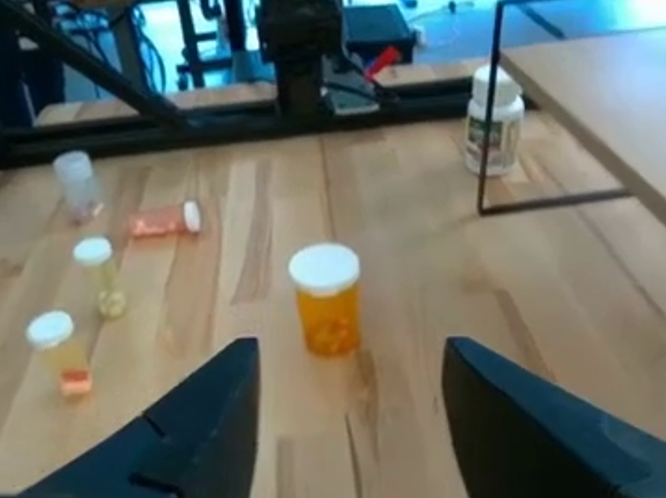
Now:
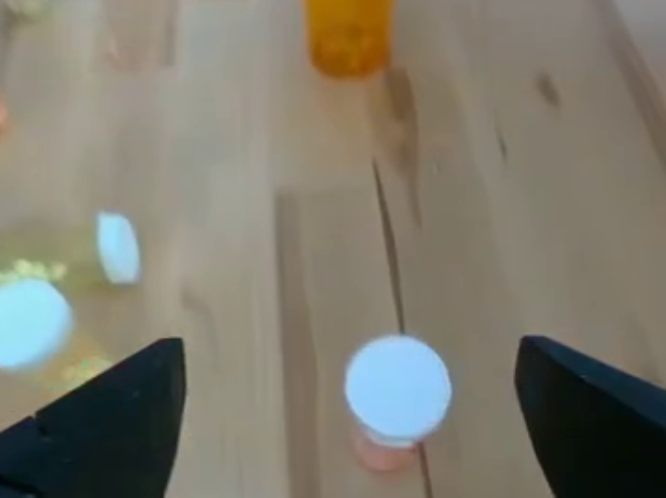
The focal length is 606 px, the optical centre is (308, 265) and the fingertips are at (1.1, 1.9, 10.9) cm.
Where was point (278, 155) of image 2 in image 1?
[279, 411]
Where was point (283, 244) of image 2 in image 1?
[281, 474]
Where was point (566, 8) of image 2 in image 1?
[481, 306]
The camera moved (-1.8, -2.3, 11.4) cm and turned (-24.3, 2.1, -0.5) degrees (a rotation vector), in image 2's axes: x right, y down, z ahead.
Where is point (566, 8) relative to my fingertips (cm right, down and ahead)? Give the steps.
Match in image 1: (481, 306)
Lens distortion: small
With the camera's turn undone = (481, 306) rotated by (24.3, -2.1, 0.5) degrees = (468, 42)
Disparity in x = 468 - 566 = -98 px
Pixels from centre = 468 - 308 = 160 px
Depth = (focal length * move right - pixels from centre * move ahead) / disparity = (606 * (-1.8) - 160 * 11.4) / (-98) = (-1090.8 - 1824) / (-98) = -2914.8 / (-98) = 29.7 cm
Right of the camera ~ 12.8 cm
Down from the camera ~ -12.7 cm
From the fingertips = (right, down, depth) - fingertips = (12.8, -12.7, 29.7) - (1.1, 1.9, 10.9) = (11.7, -14.6, 18.8) cm
Between the fingers? no
